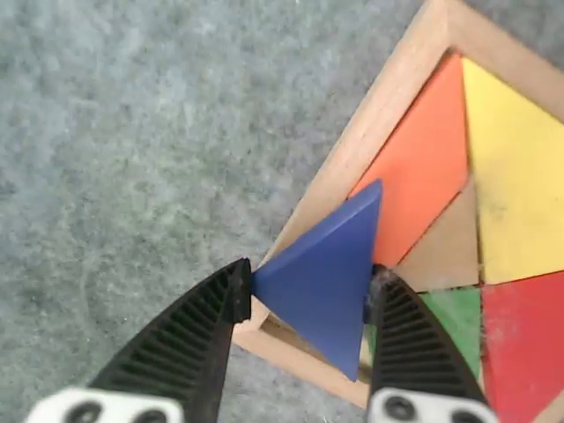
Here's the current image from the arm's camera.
Relative to the surface at 466,166, the surface at 348,406 is further back by 4.0cm.
From the look of it, the surface at 419,34 is 10.4cm from the camera.
A string stretched from the surface at 409,205 to the surface at 446,275 would measure 2.6cm.
From the viewpoint of this photo, the surface at 305,186 is 12.6cm away.
The z-distance from the camera to the surface at 220,166 is 12.4cm.
